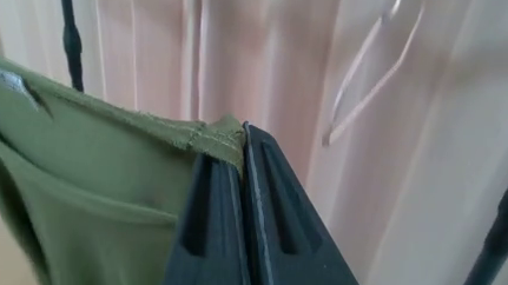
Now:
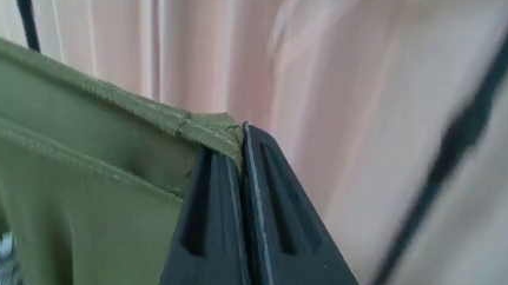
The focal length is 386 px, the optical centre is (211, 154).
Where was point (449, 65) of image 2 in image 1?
[495, 129]
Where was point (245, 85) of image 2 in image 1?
[282, 144]
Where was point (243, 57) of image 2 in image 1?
[280, 117]
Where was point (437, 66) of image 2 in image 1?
[482, 130]
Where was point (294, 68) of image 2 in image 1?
[331, 129]
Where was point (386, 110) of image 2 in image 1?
[428, 172]
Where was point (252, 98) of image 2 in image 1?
[289, 157]
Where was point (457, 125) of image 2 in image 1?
out of view
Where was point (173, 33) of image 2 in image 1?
[212, 93]
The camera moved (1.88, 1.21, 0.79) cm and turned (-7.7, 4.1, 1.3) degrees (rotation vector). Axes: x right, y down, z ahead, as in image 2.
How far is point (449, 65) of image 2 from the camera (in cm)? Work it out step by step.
Match in image 1: (495, 129)
Lens distortion: small
With the camera's turn undone = (495, 129) rotated by (7.7, -4.1, -1.3) degrees = (458, 73)
Disparity in x = 458 - 449 = 9 px, too small to triangulate
Depth ≈ 61.1 cm
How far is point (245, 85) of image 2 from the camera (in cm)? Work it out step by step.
Match in image 1: (282, 144)
Lens distortion: small
With the camera's turn undone = (282, 144) rotated by (7.7, -4.1, -1.3) degrees = (254, 91)
Disparity in x = 254 - 245 = 9 px, too small to triangulate
Depth ≈ 81.3 cm
